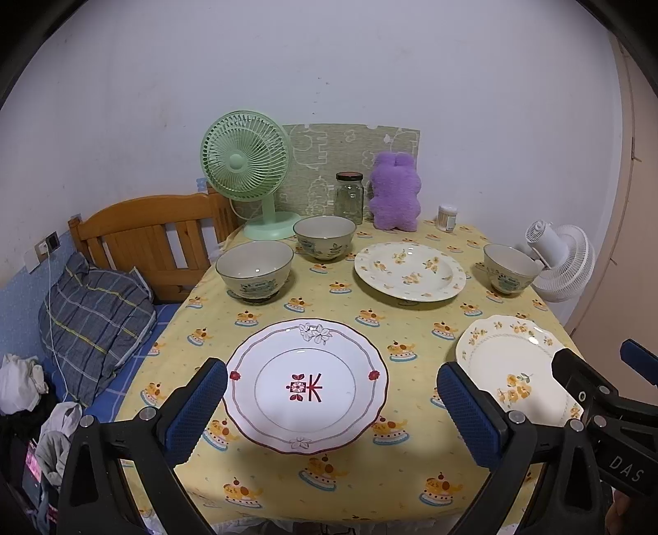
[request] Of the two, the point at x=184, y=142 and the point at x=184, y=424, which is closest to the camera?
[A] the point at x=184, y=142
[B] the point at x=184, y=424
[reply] [B]
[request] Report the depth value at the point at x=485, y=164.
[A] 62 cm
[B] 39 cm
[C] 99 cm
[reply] [A]
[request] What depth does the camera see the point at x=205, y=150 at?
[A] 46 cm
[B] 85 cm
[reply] [A]
